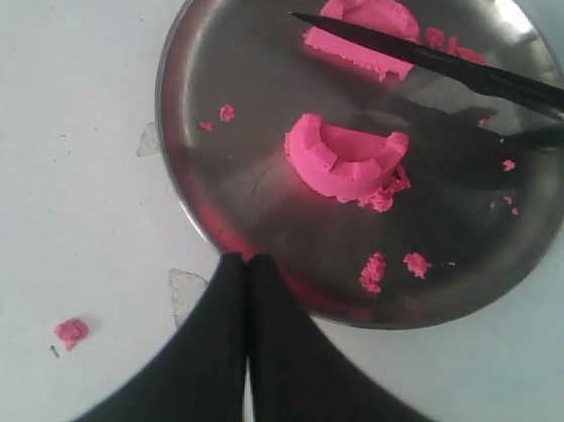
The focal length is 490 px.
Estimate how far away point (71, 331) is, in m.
0.263
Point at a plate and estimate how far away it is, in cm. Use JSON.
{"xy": [234, 50], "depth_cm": 32.0}
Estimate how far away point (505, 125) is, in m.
0.328
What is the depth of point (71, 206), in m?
0.283
